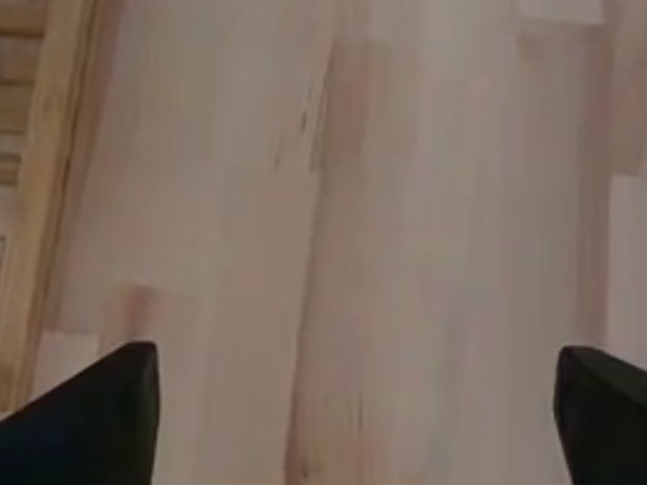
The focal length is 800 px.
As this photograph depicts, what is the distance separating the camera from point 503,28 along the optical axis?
1.332 ft

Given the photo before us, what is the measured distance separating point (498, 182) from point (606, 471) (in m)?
0.300

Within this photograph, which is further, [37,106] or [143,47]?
[143,47]

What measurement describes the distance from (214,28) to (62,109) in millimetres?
88

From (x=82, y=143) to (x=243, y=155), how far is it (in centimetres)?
8.1

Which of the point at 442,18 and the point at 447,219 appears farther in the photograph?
the point at 442,18

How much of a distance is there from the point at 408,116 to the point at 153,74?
0.130m

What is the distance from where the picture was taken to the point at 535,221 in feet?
1.246

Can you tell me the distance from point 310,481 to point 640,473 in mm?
278

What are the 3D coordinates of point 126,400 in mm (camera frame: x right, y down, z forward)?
(-22, 17, 86)

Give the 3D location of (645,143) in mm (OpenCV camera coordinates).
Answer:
(157, -48, 390)

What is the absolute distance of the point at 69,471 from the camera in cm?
7.1

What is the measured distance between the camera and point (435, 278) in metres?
0.373

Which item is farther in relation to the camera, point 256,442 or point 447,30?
point 447,30

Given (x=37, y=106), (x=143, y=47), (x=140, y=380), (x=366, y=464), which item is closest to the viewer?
(x=140, y=380)

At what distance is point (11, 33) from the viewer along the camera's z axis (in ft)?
1.331

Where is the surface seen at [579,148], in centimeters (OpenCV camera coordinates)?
(12.4, -4.6, 38.9)

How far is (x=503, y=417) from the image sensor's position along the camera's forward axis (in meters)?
0.357

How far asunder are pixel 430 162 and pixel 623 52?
11.5cm

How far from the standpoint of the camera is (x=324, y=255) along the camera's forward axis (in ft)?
1.235

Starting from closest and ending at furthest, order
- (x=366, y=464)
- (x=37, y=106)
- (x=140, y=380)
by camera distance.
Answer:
(x=140, y=380) < (x=366, y=464) < (x=37, y=106)

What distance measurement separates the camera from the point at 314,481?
1.148 ft

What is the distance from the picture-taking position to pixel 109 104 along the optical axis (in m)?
0.397
